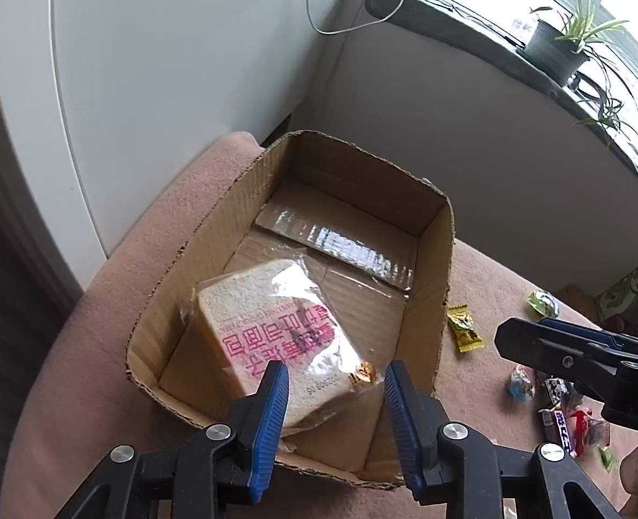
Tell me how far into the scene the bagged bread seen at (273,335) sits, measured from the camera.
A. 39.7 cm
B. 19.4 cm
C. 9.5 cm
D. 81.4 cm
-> B
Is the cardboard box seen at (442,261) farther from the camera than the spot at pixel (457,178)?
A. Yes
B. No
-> B
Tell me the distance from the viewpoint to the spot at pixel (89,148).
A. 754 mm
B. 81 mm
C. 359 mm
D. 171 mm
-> D
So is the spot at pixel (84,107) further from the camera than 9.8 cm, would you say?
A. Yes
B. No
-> A
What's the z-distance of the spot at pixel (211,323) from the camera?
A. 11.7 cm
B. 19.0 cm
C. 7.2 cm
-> B
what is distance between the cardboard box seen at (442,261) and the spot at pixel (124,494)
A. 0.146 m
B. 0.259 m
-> B
